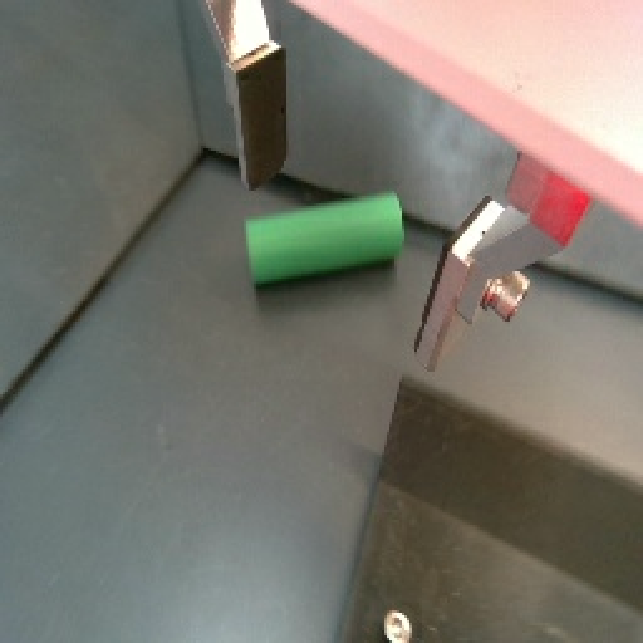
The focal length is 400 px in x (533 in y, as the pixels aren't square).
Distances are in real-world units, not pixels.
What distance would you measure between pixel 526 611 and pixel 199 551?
0.146 m

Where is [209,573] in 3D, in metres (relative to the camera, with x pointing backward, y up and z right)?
(-0.181, -0.087, -0.048)

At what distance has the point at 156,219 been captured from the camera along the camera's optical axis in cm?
30.0

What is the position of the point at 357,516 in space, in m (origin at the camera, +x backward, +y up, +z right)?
(-0.192, -0.070, 0.022)

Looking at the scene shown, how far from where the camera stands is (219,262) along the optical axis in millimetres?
277

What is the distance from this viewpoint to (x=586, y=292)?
258 millimetres

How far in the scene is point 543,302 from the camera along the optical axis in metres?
0.254

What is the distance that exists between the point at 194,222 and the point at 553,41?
268 millimetres

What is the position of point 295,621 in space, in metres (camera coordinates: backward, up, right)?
(-0.171, -0.098, -0.008)

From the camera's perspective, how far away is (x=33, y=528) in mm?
192

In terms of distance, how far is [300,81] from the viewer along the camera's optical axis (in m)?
0.300

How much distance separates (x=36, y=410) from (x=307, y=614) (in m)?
0.174

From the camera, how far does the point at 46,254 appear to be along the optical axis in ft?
0.793

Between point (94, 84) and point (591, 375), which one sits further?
point (94, 84)

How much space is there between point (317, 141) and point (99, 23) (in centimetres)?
16.8

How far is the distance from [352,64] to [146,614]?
0.285m

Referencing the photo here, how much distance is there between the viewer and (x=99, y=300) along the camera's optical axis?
0.262m

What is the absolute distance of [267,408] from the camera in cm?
22.1

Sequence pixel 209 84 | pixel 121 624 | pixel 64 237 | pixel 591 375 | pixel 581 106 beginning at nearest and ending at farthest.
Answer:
pixel 581 106, pixel 121 624, pixel 591 375, pixel 64 237, pixel 209 84

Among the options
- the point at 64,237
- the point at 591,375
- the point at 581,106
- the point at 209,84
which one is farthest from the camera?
the point at 209,84

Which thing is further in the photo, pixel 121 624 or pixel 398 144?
pixel 398 144

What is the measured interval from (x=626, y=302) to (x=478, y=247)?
8.43 inches
